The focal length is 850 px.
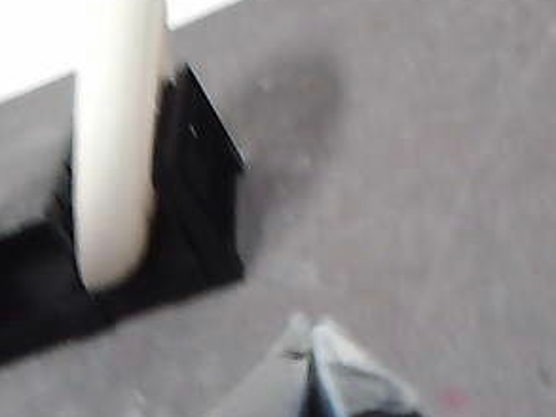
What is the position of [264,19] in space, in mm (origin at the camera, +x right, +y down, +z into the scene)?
(-11, -160, 717)

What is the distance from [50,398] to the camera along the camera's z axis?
0.451 meters

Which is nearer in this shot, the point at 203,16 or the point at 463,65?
the point at 463,65

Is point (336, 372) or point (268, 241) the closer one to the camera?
point (336, 372)

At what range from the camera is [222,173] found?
0.518m

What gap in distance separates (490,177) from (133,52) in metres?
0.189

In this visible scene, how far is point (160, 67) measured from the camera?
421mm

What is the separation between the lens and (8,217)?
2.092ft

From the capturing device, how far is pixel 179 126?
17.97 inches

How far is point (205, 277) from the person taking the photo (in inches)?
18.05

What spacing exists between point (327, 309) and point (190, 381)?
0.074 metres

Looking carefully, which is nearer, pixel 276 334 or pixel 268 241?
pixel 276 334

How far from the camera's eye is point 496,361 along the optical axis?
1.134ft

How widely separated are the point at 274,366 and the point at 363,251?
0.324m

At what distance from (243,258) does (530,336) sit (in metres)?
0.177

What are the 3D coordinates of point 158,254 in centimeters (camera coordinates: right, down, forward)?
(-6.3, 2.5, 45.6)

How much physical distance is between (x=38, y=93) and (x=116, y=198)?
450mm

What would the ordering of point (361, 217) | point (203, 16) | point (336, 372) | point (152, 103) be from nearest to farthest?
point (336, 372), point (152, 103), point (361, 217), point (203, 16)

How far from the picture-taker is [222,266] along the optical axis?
17.89 inches

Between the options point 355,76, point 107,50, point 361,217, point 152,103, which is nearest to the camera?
point 107,50

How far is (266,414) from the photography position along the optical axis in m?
0.099

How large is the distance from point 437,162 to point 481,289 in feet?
0.343

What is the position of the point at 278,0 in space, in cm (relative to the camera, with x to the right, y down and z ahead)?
(0.0, -18.0, 73.5)
